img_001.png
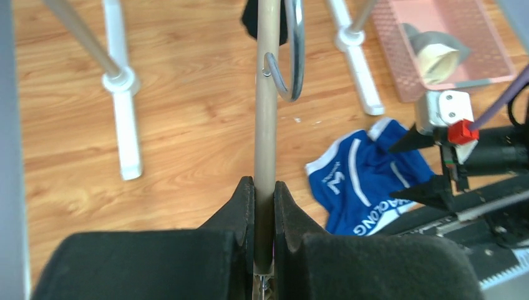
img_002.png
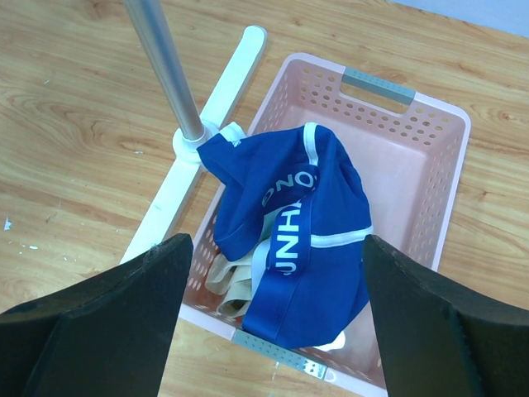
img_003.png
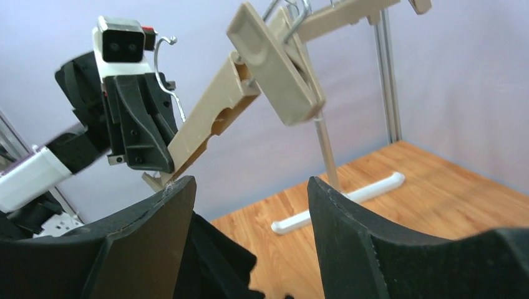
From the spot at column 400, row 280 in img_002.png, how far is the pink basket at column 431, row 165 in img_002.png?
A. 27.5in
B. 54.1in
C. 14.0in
C.
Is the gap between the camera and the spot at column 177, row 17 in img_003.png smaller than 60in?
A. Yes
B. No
A.
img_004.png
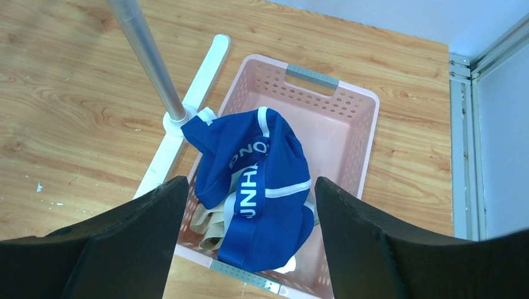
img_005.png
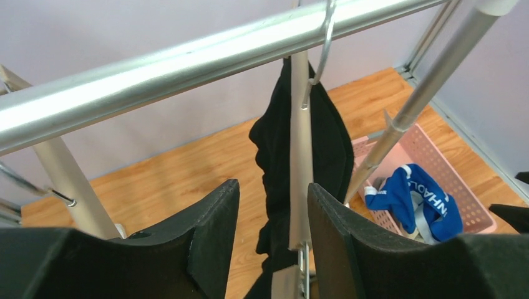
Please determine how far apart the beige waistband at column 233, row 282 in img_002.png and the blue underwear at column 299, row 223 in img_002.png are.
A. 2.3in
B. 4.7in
B.
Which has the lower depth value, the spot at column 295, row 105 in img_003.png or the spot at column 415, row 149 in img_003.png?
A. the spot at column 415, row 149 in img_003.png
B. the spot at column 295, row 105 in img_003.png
B.
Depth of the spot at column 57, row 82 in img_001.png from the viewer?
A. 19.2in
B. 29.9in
A.
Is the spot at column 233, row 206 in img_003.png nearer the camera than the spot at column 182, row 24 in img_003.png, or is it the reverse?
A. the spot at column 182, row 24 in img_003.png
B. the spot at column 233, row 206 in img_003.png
A.
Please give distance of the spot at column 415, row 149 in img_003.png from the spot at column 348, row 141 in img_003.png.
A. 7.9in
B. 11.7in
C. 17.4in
A.
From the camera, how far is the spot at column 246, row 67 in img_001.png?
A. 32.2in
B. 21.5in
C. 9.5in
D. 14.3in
B.
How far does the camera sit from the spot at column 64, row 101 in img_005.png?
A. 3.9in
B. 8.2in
A.
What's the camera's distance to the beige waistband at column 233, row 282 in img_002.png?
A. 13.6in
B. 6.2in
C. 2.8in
A.
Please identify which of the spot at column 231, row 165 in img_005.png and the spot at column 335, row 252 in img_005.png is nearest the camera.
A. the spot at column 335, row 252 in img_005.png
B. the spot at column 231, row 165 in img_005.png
A.
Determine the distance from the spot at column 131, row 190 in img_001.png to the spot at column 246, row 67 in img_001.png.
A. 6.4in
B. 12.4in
B.
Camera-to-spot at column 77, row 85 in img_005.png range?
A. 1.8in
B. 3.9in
B.
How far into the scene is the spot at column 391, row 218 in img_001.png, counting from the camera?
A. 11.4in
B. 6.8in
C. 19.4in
C.
